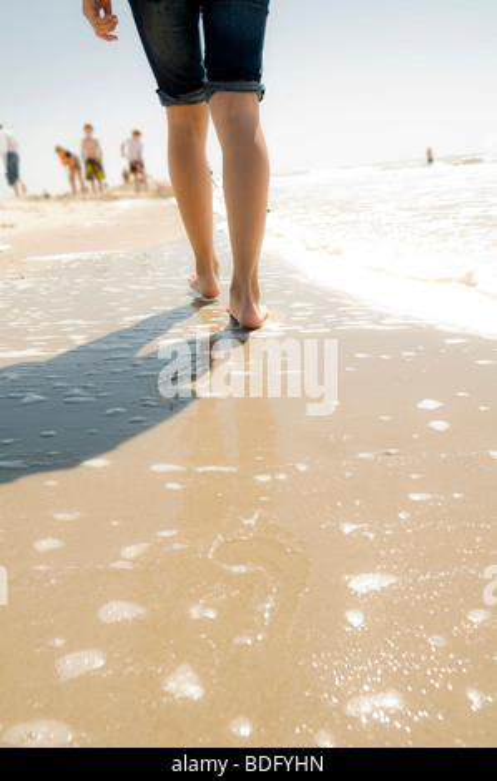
(1) how big is the rolled cuff of shorts near (235, 88) lengthwise
[A] 0.10m
[B] 0.35m
[C] 0.19m
Solution: [C]
(2) From where this photo was taken, how far away is the rolled cuff of shorts near (235, 88)?
[A] 2.92m
[B] 5.81m
Solution: [A]
